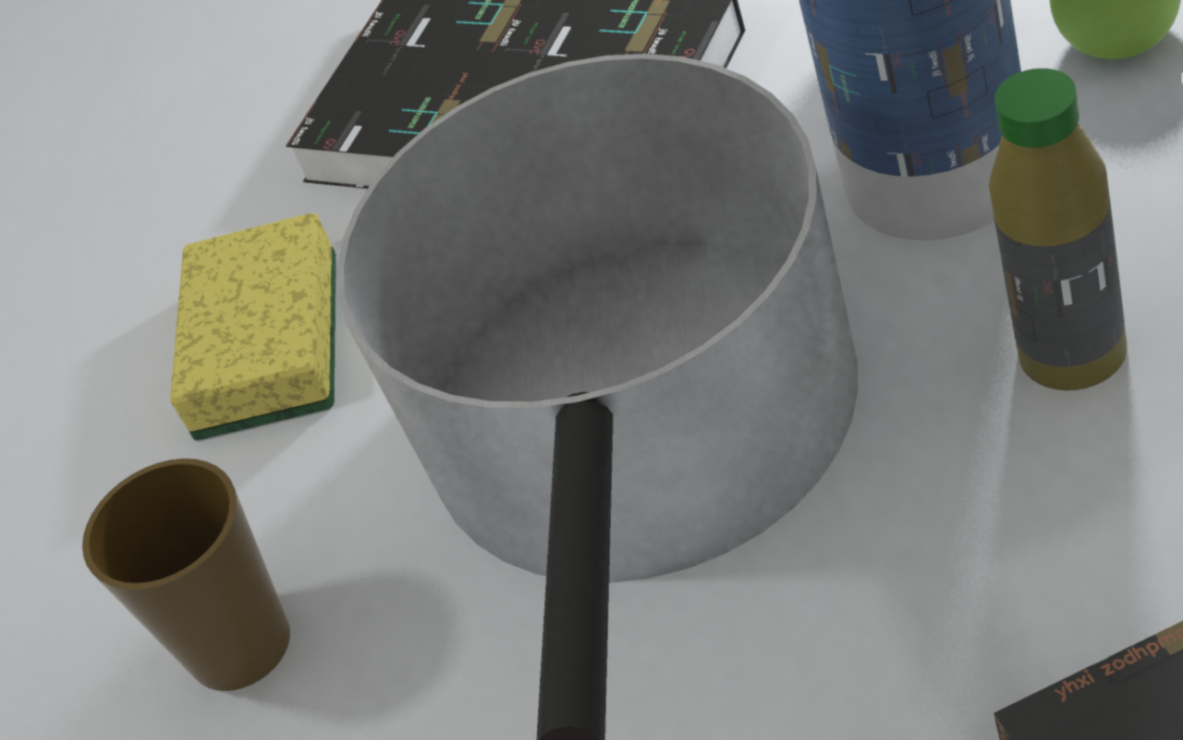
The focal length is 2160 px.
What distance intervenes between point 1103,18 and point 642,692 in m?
0.38

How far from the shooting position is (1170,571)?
32.33 inches

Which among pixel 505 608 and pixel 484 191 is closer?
pixel 505 608

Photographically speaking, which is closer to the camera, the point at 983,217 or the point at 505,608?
the point at 505,608

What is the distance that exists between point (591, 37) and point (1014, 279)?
12.44 inches

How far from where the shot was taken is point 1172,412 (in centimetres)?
87.1

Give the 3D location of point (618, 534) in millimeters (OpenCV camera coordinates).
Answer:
(11, 66, 861)

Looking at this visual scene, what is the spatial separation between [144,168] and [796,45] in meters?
0.35

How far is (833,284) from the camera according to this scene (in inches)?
34.31

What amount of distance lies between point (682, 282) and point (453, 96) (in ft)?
0.59

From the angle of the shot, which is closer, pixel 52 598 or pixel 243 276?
pixel 52 598

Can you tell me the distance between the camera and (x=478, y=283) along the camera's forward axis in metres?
0.99

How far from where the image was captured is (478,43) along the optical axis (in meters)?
1.11

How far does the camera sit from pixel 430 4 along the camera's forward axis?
3.760 feet

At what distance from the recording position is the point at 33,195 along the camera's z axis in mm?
1168

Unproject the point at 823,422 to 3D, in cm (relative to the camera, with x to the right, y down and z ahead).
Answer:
(9.5, 2.1, 88.2)

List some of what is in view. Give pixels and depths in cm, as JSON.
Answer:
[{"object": "cup", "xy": [208, 598], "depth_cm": 84.9}, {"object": "sponge", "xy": [255, 327], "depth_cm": 100.4}]

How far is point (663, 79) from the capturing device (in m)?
0.93
